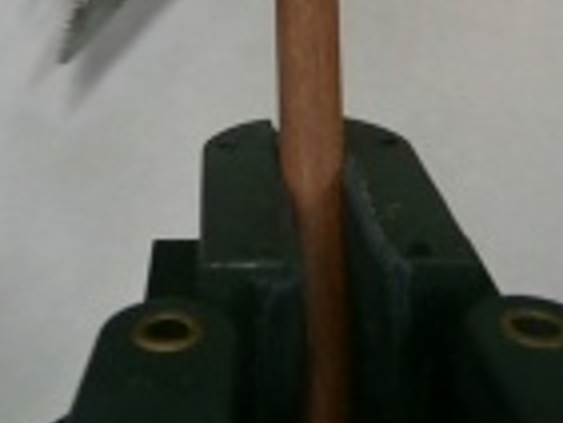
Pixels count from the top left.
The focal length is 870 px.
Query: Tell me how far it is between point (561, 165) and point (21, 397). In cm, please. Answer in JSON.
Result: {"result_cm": 12.4}
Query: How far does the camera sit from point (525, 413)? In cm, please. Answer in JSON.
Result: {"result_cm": 6.3}
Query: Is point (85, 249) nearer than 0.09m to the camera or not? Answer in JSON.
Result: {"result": false}
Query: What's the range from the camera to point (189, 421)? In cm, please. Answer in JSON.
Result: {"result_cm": 6.2}
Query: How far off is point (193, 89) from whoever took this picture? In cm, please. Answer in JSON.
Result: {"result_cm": 19.0}
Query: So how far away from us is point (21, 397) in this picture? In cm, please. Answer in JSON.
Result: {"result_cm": 16.9}
